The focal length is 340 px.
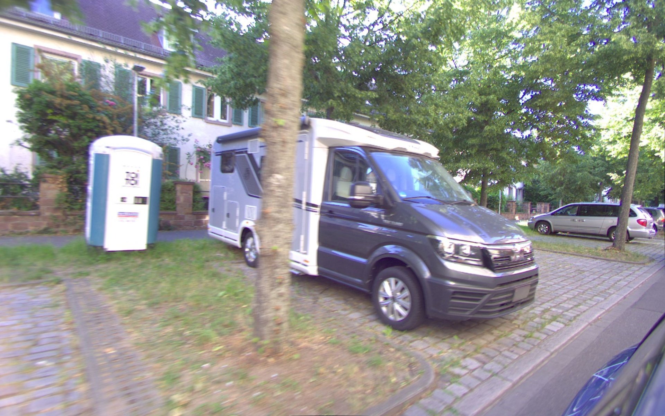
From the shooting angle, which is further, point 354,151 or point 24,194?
point 24,194

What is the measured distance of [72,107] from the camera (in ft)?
28.7

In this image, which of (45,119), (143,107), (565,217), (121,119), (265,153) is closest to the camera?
(143,107)

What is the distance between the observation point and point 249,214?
669 centimetres

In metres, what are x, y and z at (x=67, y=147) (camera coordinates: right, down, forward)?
(-7.38, -1.55, 9.73)

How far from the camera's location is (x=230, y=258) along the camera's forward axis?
7104 mm

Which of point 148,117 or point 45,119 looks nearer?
point 45,119

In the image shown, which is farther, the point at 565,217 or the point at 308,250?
the point at 565,217

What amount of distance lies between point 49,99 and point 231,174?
5179 mm

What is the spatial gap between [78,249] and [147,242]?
3.78 ft

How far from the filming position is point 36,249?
21.1 ft

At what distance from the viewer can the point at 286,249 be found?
5.64 meters

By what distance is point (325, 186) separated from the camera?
5092 mm

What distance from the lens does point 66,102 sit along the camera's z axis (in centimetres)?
858

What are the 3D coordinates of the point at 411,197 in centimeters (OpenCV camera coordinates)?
(99, -8, 405)

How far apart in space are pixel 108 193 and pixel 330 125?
4.63m

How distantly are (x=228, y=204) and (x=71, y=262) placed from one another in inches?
116

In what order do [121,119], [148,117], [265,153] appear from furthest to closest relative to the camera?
[148,117], [121,119], [265,153]

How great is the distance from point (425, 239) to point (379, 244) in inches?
26.5

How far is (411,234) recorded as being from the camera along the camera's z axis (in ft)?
12.6

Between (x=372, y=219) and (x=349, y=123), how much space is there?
132 cm

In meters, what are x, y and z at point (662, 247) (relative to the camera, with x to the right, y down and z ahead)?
(12.91, 1.62, 13.28)

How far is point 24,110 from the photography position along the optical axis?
8.53m
